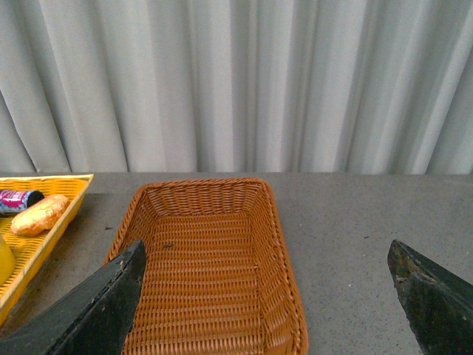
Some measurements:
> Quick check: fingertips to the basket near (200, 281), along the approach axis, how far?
about 217 millimeters
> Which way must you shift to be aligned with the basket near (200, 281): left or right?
left
